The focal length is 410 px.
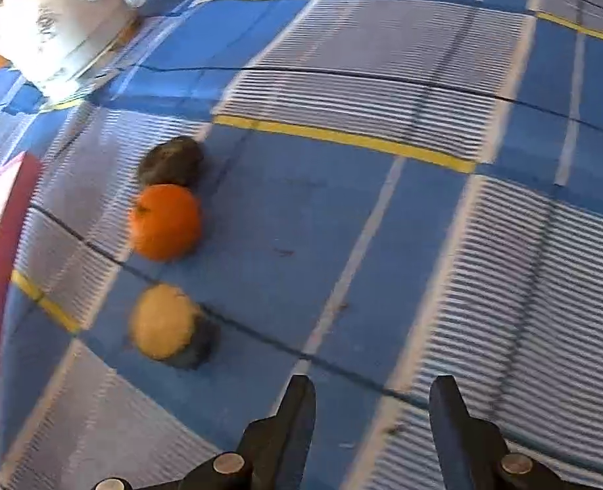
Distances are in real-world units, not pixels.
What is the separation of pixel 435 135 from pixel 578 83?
0.097m

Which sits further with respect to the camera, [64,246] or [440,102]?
[64,246]

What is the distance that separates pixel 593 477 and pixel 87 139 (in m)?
0.379

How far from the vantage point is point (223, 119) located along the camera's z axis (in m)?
0.250

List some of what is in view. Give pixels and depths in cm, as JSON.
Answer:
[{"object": "dark fruit", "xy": [171, 162], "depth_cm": 21.4}, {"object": "blue checked tablecloth", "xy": [578, 247], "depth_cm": 14.0}]

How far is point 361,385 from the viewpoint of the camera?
14.7 centimetres

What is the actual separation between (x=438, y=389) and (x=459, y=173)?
0.109 metres

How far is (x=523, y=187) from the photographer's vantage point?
16.0 cm

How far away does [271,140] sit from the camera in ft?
0.741

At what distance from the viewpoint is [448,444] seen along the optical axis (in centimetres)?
8.4

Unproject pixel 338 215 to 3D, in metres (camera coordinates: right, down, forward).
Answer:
(0.017, -0.014, 0.188)

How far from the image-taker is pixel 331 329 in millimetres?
162

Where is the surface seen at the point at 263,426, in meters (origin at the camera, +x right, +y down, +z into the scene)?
(-0.010, 0.043, 0.090)

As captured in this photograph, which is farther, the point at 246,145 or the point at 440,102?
the point at 246,145

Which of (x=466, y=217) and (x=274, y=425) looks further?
(x=466, y=217)

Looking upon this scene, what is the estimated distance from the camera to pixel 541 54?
19.5cm

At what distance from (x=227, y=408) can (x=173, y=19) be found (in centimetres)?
40.8

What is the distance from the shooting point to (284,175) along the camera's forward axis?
0.210 metres
